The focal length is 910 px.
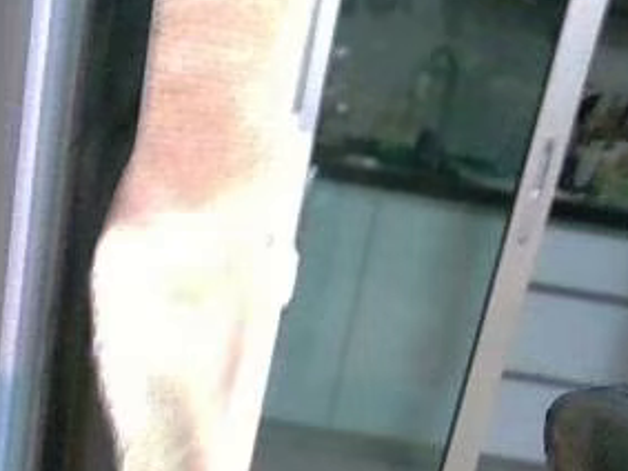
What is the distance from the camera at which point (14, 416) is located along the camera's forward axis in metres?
0.156

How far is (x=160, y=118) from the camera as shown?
150mm

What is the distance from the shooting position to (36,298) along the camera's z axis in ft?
0.499

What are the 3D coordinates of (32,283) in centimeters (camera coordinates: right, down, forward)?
(-4.8, 0.8, 15.1)

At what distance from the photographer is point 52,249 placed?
0.152 meters

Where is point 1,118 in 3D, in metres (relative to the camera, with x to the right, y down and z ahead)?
(-0.051, -0.019, 0.145)

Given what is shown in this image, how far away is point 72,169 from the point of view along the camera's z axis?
0.501 ft

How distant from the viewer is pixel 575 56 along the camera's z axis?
4.260 ft

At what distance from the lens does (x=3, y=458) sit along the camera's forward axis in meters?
0.156

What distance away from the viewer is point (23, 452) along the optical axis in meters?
0.159

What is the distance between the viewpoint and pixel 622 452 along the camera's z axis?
0.089 m
